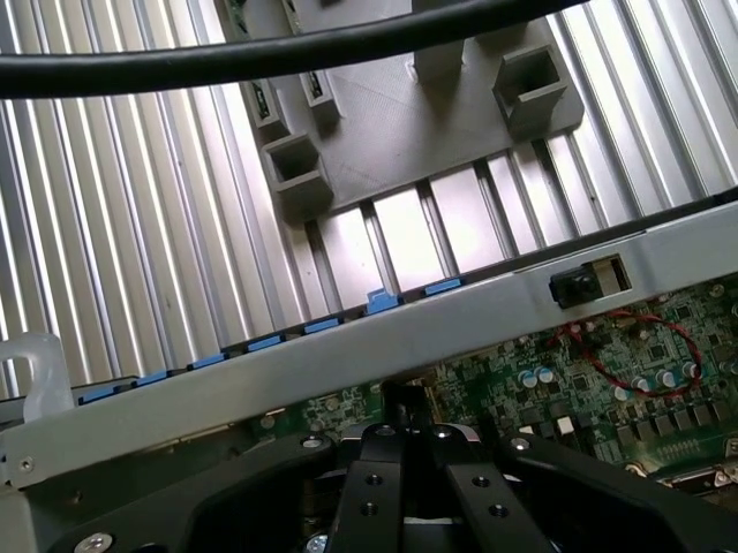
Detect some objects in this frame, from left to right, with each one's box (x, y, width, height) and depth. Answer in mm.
1. white plastic hook: [0, 332, 75, 91], 162 mm
2. gray metal bar: [0, 204, 738, 283], 114 mm
3. blue plastic clip: [78, 387, 37, 19], 144 mm
4. green circuit board: [250, 275, 488, 200], 252 mm
5. blue plastic clip: [366, 289, 33, 27], 154 mm
6. red wire: [548, 310, 154, 87], 256 mm
7. black connector: [549, 265, 54, 44], 110 mm

